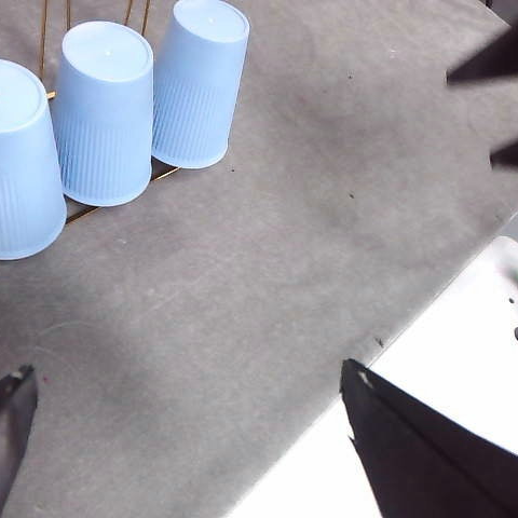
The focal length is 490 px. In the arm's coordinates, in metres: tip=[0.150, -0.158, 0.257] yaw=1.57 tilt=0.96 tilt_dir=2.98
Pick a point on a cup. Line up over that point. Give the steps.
Cup: at (3, 202)
Spot straight below the gripper: (112, 504)
Offset right in the picture ≈ -0.084 m
Offset up in the picture ≈ 0.146 m
Picture right, in the arm's axes = (cos(yaw), sin(yaw)) = (cos(1.57), sin(1.57)) = (0.001, 1.000)
Picture up, in the arm's axes = (-sin(yaw), cos(yaw)) = (-1.000, 0.001)
Move = offset right * picture right + offset up * picture up = -0.084 * (0.001, 1.000) + 0.146 * (-1.000, 0.001) = (-0.146, -0.084) m
New position = tip + move = (0.150, -0.158) + (-0.146, -0.084) = (0.004, -0.242) m
Length of the move = sqrt((-0.146)^2 + (-0.084)^2) = 0.168 m
Already lined up (within 0.02 m)? 0.168 >= 0.02, so no
